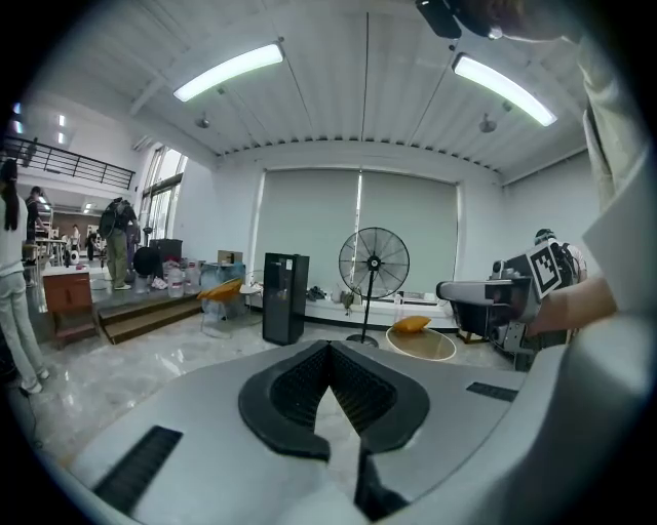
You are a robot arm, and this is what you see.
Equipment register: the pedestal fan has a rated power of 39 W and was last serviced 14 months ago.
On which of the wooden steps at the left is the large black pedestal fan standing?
The large black fan is not on the steps; it stands on the floor in front of the pale window coverings.

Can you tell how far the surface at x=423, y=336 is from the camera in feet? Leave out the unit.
4.2

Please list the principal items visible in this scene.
Gripper, pedestal fan, black cabinet, orange chairs, wooden steps, ceiling lamps, people.

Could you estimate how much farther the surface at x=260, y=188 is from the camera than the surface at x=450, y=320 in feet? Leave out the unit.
1.7

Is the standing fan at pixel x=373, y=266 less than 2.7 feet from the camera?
no

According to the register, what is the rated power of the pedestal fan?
The rated power of the pedestal fan is 39 W.

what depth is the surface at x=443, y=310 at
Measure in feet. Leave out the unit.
7.0

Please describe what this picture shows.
A wide-angle view from behind a gripper shows a bright, high-ceilinged room with a polished floor, several people, assorted furniture and equipment, and two lit ceiling lamps.

